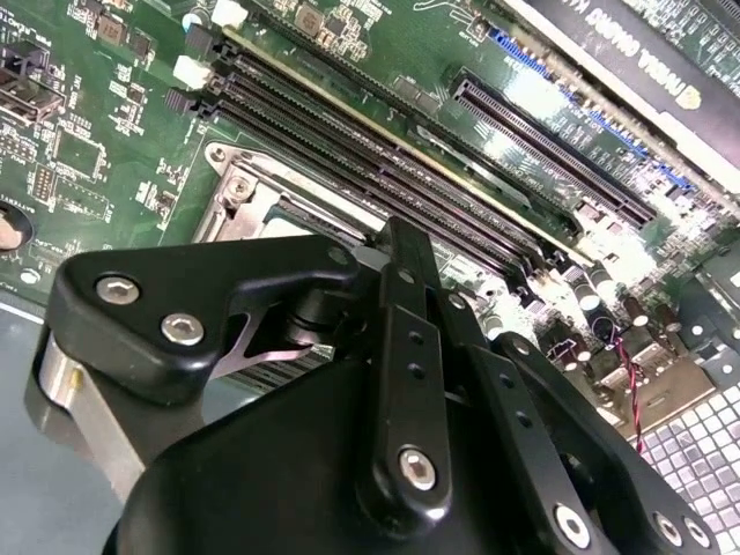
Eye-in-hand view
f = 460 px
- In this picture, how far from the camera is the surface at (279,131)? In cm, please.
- 15.8cm
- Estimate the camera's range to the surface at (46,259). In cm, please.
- 20.2cm
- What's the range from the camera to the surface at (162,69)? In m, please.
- 0.152m
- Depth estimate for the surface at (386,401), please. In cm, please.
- 7.1cm
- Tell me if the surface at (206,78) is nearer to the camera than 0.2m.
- yes
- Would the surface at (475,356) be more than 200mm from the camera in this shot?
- no
